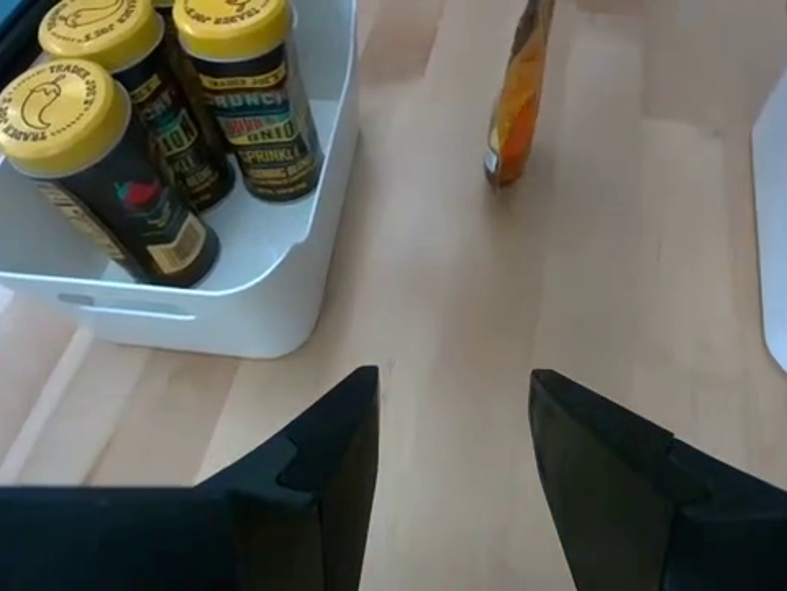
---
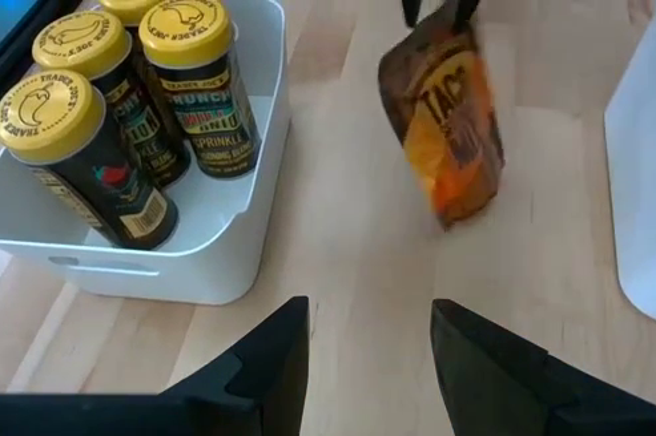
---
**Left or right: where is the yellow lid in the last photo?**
left

